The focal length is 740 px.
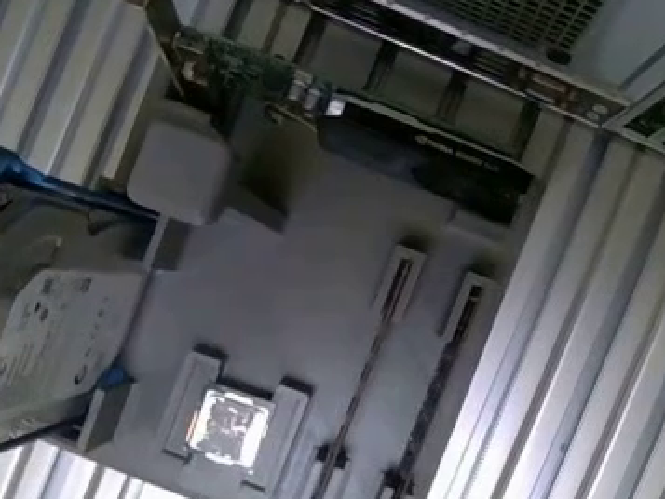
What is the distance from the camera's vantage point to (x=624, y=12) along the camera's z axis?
9.72 inches

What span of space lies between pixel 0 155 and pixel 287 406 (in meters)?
0.186

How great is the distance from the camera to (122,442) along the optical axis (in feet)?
1.229

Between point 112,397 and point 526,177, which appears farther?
point 112,397

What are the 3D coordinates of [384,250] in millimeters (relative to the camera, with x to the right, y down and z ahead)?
(26, 1, 368)

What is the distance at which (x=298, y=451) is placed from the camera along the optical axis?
366 millimetres

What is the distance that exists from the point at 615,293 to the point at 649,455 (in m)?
0.085

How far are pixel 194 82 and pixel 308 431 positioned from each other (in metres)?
0.175

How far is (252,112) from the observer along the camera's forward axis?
1.236 feet

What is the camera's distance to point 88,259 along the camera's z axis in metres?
0.304

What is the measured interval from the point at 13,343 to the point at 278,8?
215 mm

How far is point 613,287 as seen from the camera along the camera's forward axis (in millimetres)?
366

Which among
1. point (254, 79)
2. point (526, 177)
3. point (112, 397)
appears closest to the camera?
point (526, 177)

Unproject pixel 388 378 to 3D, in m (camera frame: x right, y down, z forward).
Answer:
(0.028, 0.065, 0.365)

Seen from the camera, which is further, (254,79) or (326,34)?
(326,34)

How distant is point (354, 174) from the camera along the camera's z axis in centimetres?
37.1

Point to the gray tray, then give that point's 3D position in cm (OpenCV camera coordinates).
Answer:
[293,274], at (-1.9, 1.3, 37.1)

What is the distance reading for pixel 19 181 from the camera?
24.7 centimetres
